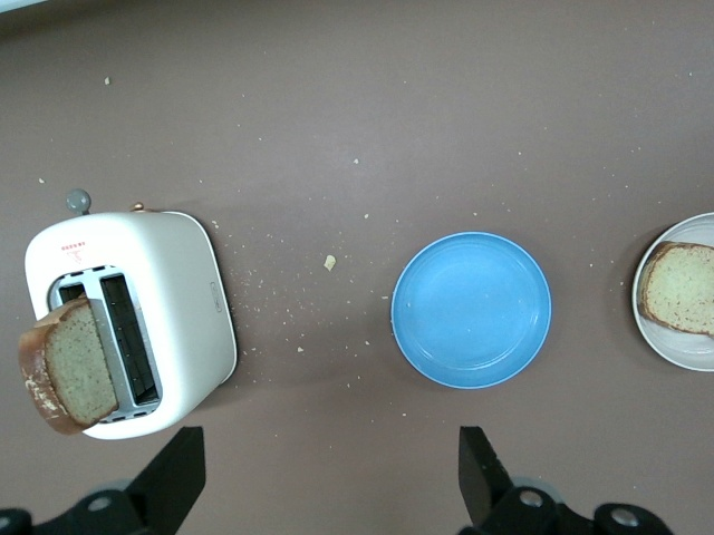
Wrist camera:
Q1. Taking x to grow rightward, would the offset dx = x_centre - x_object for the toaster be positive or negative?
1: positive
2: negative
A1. 1

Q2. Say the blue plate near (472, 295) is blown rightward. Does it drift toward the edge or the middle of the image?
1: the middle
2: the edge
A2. 2

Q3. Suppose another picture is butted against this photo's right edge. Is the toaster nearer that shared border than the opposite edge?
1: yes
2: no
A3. 2

